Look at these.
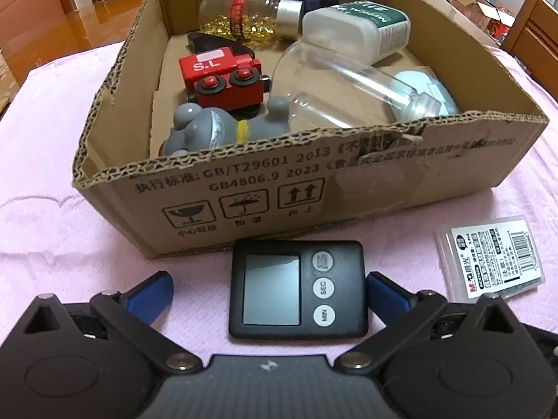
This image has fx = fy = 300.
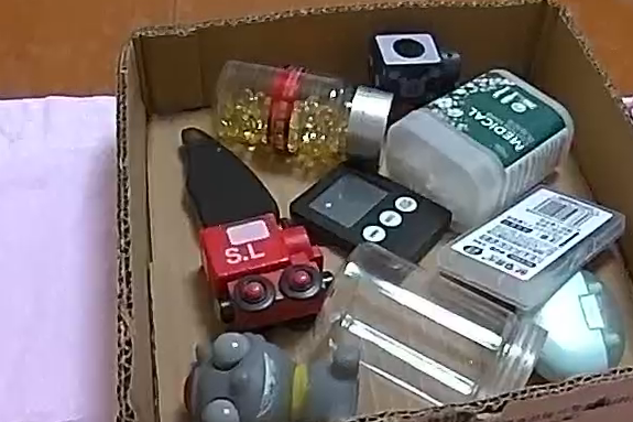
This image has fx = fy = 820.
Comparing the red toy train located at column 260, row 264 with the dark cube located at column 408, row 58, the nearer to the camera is the red toy train.
